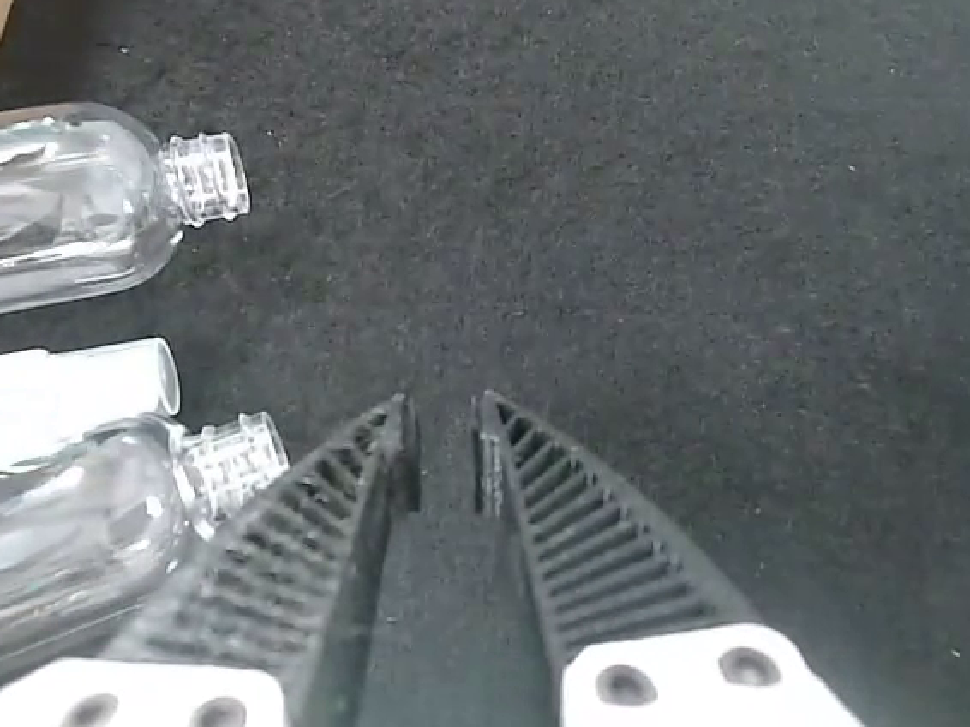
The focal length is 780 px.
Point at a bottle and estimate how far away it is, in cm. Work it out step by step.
Position in the image: (69, 204)
Endpoints: (68, 105), (104, 294)
Size in pixels = sqrt((104 - 68)^2 + (294 - 105)^2) = 192 px
True size ≈ 4.0 cm
Distance from the camera = focal length * true size / size in pixels = 780 * 4.0 / 192 = 16.2 cm
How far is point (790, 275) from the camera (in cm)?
19.7
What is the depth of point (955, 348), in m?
0.191
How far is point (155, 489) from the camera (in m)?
0.145
